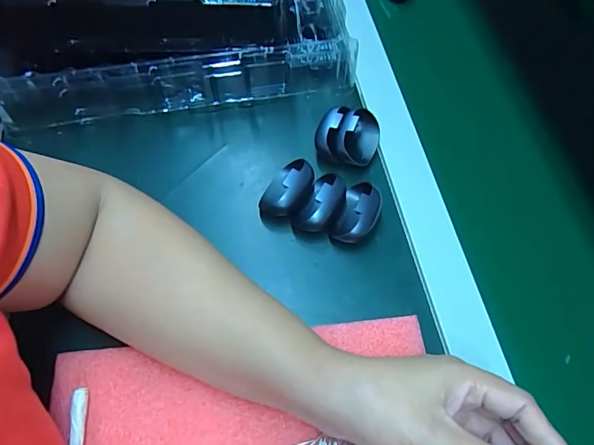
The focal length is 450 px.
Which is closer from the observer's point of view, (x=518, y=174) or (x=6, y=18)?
(x=6, y=18)

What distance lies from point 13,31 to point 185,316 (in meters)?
0.303

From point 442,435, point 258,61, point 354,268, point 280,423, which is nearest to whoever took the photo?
point 442,435

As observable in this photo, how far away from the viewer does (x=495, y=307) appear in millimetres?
804

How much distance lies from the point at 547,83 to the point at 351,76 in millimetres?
410

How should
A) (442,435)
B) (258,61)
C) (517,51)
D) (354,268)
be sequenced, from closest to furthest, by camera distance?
(442,435) < (354,268) < (258,61) < (517,51)

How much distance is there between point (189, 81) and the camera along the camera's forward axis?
0.421 metres

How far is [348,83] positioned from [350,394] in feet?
1.032

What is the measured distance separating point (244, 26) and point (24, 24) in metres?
0.204

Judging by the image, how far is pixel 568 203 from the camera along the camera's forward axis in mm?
710

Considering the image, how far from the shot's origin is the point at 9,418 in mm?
204

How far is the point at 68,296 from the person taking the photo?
306 mm

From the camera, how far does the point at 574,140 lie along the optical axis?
677 millimetres

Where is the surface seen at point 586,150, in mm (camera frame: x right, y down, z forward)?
(436, -108, 668)

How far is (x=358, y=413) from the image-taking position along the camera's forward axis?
23.9 cm

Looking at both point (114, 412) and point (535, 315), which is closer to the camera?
point (114, 412)

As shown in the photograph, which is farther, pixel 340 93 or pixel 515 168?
pixel 515 168

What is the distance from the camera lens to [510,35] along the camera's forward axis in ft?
2.345

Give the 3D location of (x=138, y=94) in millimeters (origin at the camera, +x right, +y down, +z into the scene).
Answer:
(-145, -116, 415)

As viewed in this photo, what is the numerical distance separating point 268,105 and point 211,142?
0.226 feet

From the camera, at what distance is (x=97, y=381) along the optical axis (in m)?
0.307

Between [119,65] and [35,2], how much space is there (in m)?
0.077

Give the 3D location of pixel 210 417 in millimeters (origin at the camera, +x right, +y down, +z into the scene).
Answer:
(-58, 131, 295)
